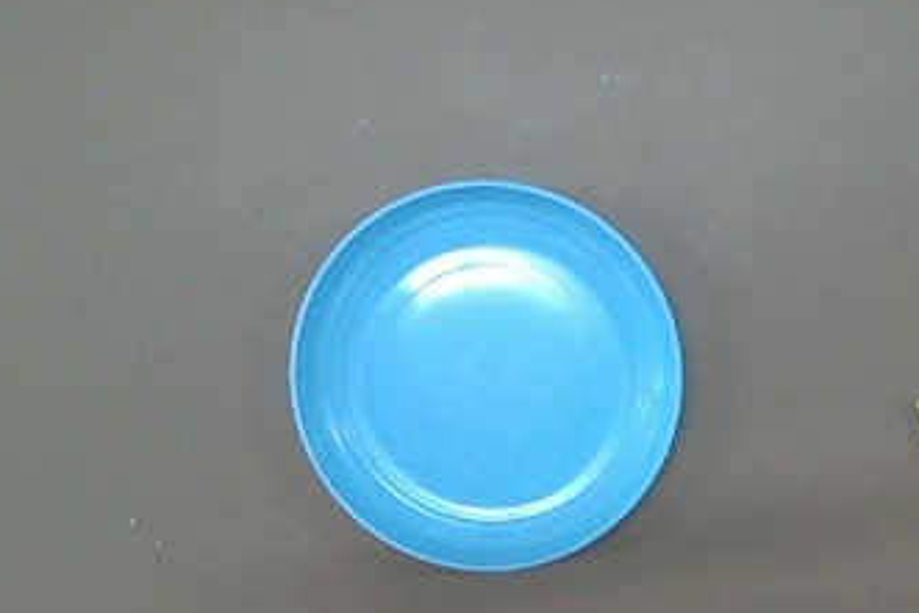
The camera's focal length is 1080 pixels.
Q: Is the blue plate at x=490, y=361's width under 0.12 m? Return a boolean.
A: false
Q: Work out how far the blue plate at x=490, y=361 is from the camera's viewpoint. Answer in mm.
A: approximately 560 mm
